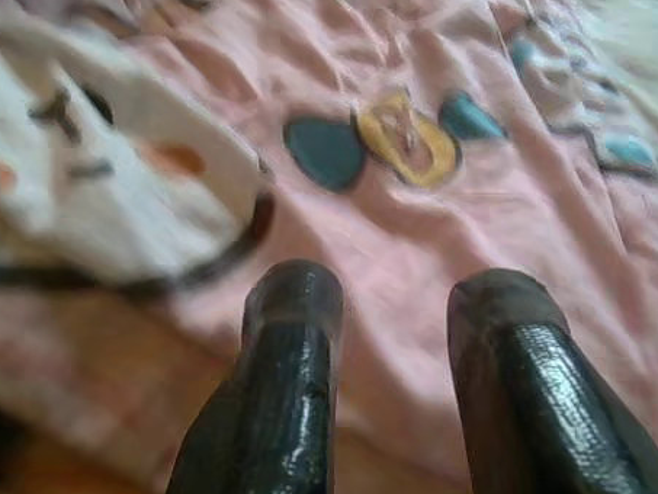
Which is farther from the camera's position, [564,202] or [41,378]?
[564,202]

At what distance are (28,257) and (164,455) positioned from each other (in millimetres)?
82

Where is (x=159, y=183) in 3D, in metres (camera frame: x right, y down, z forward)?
(-0.067, -0.025, 0.236)

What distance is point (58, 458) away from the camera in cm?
20.5

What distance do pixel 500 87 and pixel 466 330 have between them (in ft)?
1.13

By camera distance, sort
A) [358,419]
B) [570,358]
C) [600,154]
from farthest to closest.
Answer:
[600,154] > [358,419] > [570,358]

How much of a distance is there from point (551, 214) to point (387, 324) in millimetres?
136

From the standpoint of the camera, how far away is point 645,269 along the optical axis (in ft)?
0.98

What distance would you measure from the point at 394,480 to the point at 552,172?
0.715 feet

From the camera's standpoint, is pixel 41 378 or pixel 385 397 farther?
pixel 385 397

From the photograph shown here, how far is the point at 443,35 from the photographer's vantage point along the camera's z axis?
40.8 cm

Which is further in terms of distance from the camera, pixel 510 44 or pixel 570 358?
pixel 510 44

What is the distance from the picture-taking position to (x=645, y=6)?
0.62m

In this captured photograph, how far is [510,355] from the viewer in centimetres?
7.0

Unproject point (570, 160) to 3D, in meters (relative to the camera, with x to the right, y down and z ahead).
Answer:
(0.151, -0.054, 0.358)

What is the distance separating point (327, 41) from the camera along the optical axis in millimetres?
401

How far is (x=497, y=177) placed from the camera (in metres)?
0.34

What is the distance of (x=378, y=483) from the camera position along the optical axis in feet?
0.72

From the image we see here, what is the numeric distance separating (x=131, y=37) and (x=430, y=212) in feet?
0.84

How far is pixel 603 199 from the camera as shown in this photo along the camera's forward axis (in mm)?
338

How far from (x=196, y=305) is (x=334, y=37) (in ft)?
0.84

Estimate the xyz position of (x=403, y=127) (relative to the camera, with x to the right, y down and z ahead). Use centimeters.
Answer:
(4.5, -7.2, 35.1)

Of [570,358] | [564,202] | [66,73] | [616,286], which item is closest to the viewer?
[570,358]
